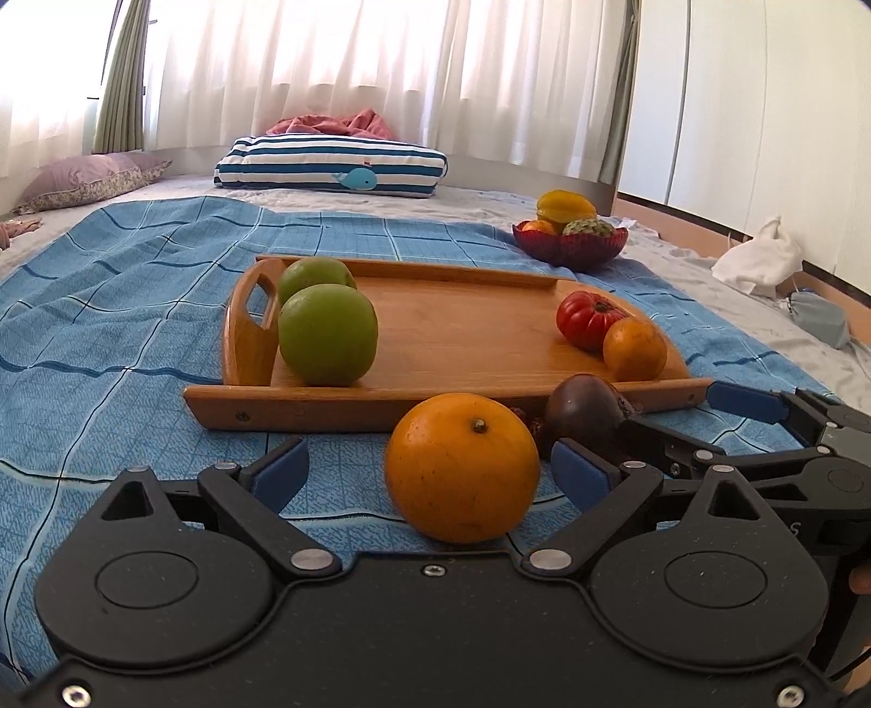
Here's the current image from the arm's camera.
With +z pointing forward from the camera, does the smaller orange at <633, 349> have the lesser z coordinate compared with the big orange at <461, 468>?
no
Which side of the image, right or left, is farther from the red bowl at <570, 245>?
left
